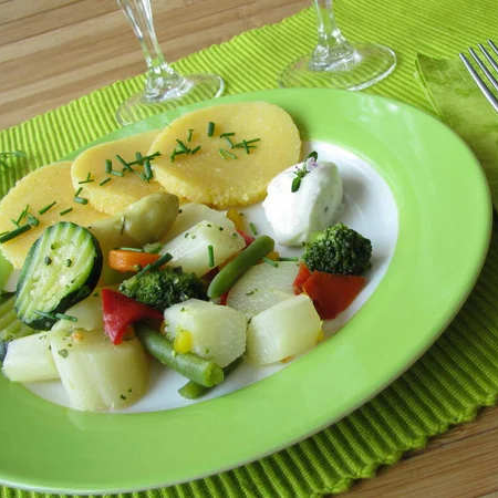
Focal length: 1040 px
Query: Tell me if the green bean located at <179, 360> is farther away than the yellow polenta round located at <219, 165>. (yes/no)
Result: No
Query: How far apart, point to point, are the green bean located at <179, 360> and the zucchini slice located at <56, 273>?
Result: Roughly 7.5 centimeters
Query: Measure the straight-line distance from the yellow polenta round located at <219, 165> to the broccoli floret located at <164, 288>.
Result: Roughly 11.7 centimeters
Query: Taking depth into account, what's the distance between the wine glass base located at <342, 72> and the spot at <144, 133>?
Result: Roughly 12.7 centimeters
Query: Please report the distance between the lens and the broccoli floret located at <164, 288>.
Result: Roughly 43.3 centimeters
